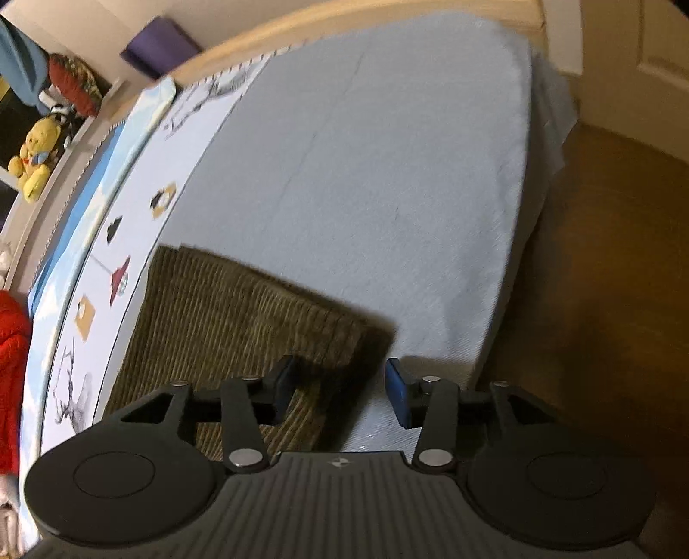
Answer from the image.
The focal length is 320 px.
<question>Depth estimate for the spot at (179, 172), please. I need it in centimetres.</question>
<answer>41 cm.</answer>
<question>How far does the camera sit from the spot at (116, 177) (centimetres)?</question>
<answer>59 cm.</answer>
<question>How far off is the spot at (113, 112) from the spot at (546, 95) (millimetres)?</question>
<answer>1525 mm.</answer>
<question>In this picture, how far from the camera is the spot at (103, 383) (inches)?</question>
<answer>13 in.</answer>
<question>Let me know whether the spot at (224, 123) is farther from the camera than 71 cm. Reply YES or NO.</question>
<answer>NO.</answer>
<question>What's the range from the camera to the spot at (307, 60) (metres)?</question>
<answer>0.37 m.</answer>
